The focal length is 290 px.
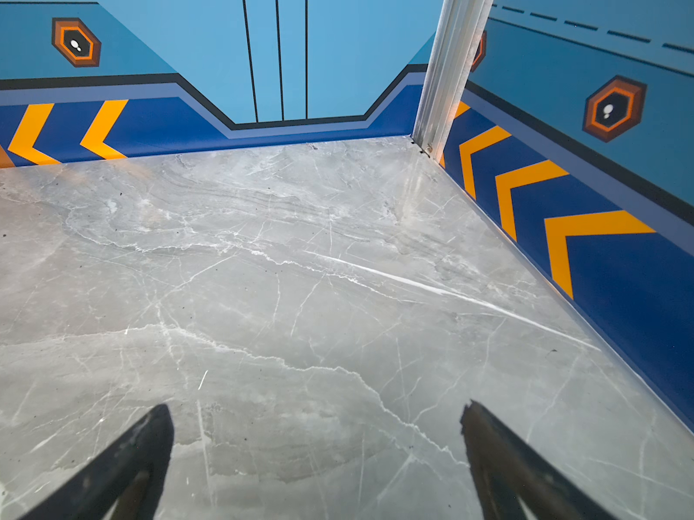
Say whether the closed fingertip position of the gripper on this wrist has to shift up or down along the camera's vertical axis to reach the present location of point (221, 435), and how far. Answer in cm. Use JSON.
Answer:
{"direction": "down", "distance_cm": 4.7}

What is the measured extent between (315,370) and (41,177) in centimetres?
38.1

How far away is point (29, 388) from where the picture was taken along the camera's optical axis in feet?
0.54

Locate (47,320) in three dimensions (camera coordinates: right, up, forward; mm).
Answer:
(-219, -41, 193)

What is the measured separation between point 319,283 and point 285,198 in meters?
0.12

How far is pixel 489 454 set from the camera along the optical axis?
86 mm

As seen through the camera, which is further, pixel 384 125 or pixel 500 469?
pixel 384 125

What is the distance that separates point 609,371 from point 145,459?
10.81 inches

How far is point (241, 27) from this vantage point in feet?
1.07

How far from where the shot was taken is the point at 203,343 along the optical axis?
19.7cm

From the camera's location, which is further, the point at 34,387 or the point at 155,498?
the point at 34,387

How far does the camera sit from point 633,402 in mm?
208

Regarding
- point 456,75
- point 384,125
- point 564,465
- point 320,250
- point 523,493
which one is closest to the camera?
point 523,493

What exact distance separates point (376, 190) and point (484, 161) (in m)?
0.17

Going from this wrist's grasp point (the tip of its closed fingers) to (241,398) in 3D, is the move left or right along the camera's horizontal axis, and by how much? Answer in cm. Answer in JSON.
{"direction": "left", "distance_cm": 5.5}

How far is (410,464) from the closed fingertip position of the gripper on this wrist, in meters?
0.10

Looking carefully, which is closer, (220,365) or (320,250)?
(220,365)

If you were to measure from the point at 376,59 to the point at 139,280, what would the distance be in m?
0.39

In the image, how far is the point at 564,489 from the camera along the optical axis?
6.7 centimetres

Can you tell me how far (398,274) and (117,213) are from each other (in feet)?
0.93

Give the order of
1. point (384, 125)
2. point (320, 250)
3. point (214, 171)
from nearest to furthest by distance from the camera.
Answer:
point (320, 250) → point (214, 171) → point (384, 125)

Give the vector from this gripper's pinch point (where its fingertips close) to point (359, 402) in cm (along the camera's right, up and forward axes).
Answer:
(1.8, -3.5, 9.0)

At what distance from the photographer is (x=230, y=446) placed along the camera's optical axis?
0.16 m

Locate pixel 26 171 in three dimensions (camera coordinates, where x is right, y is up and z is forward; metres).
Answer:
(-0.379, 0.097, 0.303)

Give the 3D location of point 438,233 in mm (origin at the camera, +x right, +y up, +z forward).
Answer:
(89, 25, 300)

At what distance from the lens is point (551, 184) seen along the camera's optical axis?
324mm

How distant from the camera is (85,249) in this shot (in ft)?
0.79
